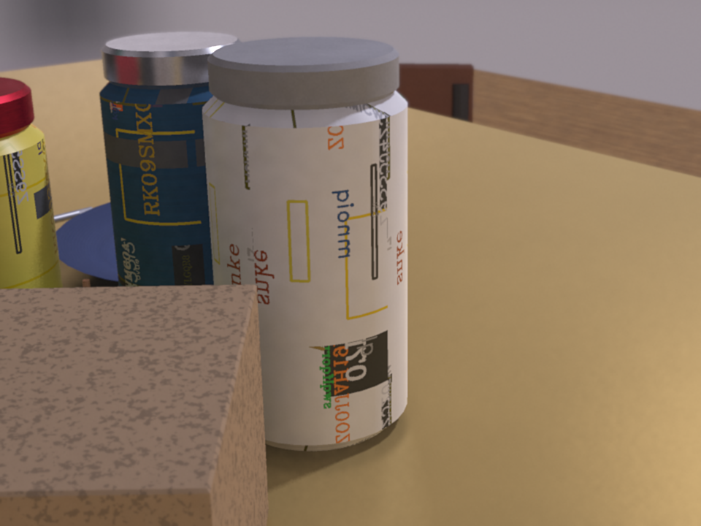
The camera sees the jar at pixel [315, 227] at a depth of 0.363m.
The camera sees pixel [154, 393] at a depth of 0.264m.
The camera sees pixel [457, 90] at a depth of 1.749m.
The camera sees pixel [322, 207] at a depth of 0.361m.
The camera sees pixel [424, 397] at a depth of 0.440m.
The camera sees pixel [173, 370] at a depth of 0.276m.
